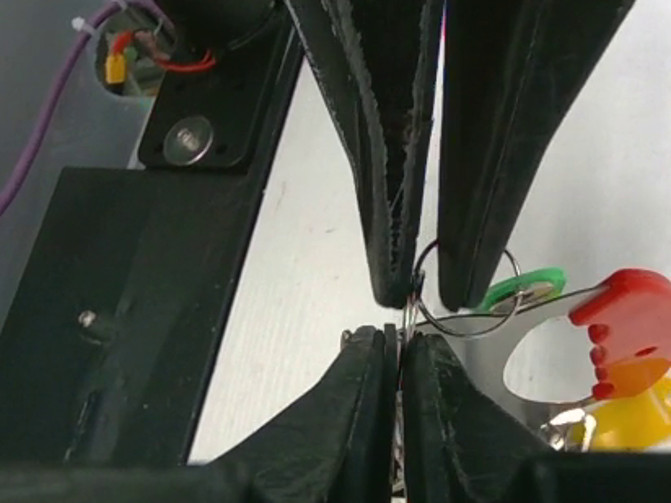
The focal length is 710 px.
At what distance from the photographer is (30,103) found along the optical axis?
46.8 cm

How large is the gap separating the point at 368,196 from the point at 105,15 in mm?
404

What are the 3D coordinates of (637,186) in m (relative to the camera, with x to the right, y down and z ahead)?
(0.133, -0.029, 0.299)

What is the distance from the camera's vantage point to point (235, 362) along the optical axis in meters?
0.341

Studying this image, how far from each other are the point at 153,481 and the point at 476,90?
0.298ft

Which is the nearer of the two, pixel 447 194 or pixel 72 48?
pixel 447 194

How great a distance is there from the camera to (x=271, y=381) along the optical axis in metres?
0.330

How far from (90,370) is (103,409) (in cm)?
2.3

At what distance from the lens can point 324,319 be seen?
33.2 cm

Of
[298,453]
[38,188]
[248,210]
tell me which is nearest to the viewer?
[298,453]

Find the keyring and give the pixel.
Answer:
(525, 362)

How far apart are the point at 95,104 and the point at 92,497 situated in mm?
444

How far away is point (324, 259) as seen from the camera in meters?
0.345

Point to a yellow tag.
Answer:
(642, 420)

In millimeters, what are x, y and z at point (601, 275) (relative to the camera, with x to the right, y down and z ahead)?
(113, 10, 289)

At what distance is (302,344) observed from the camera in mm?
332

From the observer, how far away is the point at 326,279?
1.116ft

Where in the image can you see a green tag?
(530, 290)

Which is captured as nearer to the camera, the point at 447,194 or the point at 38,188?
the point at 447,194

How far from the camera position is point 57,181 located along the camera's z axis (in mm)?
430
